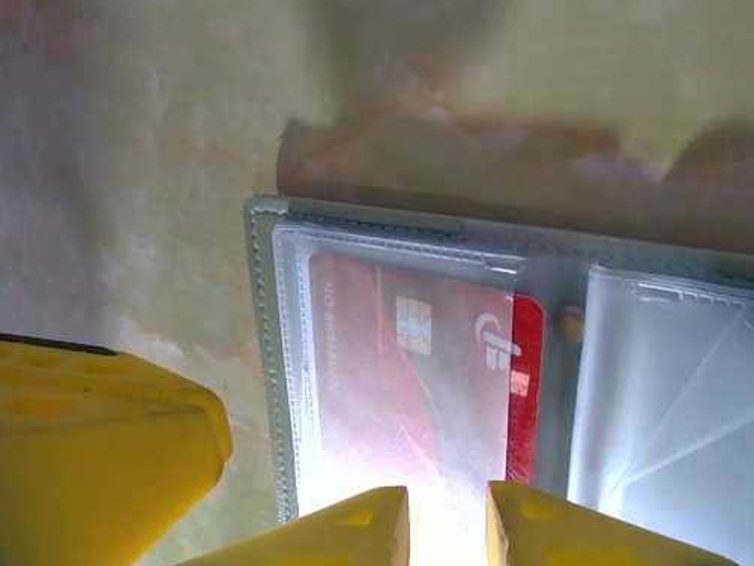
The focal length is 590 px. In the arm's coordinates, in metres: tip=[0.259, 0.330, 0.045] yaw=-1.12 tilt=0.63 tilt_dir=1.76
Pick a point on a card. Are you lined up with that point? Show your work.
Card: pixel (404, 374)
Going straight down, the gripper lands at: (521, 441)
Error right in the image ≈ -0.027 m
Error up in the image ≈ 0.008 m
Image right, in the arm's axes = (cos(yaw), sin(yaw)) = (cos(-1.12), sin(-1.12)) = (0.436, -0.900)
Image up, in the arm's axes = (-sin(yaw), cos(yaw)) = (0.900, 0.436)
Move = error right × image right + error up × image up = -0.027 × (0.436, -0.900) + 0.008 × (0.900, 0.436) = (-0.005, 0.028) m
Goal = tip + move = (0.259, 0.330) + (-0.005, 0.028) = (0.254, 0.358) m
Length of the move = √((-0.005)² + 0.028²) = 0.028 m
Lined up (within 0.02 m)? 0.028 ≥ 0.02, so no
